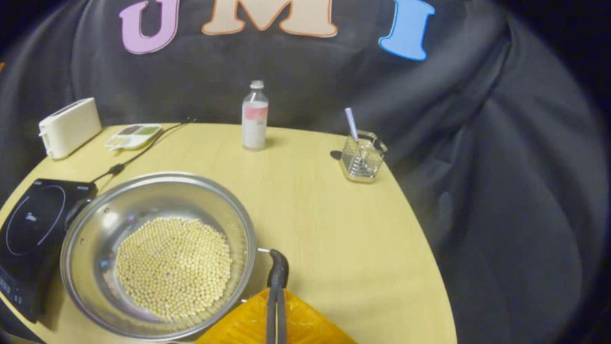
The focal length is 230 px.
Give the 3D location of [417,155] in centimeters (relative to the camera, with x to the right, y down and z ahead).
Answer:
(41.9, -8.1, 75.1)

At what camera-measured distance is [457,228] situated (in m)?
0.678

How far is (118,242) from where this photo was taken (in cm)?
22.6

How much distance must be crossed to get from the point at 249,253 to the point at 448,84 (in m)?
0.791

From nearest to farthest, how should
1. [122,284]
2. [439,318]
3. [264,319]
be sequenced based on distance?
[264,319], [122,284], [439,318]

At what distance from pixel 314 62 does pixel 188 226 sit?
578 mm

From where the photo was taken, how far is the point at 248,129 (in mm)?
517

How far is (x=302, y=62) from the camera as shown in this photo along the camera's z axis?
22.62 inches

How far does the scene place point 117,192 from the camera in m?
0.242

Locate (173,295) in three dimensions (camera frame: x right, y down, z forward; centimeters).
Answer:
(-15.7, 16.3, 18.8)

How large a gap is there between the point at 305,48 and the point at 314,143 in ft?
1.063

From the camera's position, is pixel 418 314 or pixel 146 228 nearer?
pixel 418 314

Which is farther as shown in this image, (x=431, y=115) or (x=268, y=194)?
(x=431, y=115)

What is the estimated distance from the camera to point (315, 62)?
1.881ft

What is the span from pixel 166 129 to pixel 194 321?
66.4 centimetres

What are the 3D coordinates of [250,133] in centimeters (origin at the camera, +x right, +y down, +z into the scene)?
(-13.2, -11.0, 52.0)

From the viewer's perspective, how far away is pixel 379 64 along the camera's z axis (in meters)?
0.566

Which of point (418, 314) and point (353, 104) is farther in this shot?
point (353, 104)

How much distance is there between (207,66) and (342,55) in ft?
1.310

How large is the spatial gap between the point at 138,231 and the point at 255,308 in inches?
11.10

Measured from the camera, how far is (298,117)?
0.690m

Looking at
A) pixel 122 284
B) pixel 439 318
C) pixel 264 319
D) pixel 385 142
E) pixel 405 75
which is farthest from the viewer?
pixel 385 142

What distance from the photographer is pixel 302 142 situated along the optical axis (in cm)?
62.9
